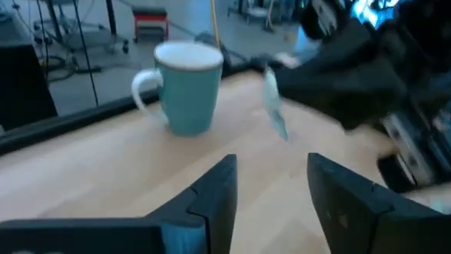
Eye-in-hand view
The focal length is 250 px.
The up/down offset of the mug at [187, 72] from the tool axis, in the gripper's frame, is 3 millimetres up.
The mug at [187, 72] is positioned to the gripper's left.
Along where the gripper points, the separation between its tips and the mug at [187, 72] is 214 millimetres.
